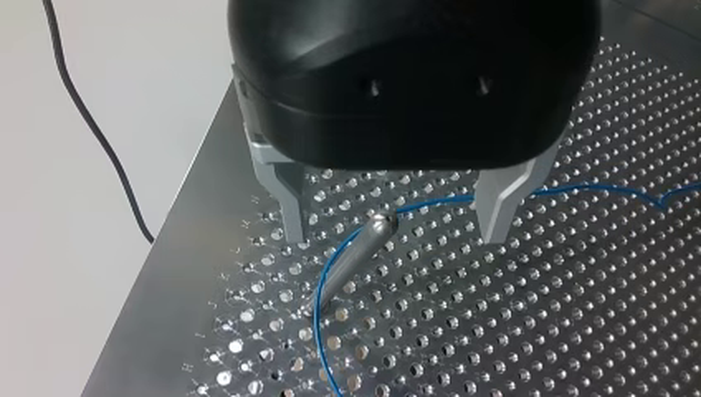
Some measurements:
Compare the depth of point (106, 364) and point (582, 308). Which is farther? point (582, 308)
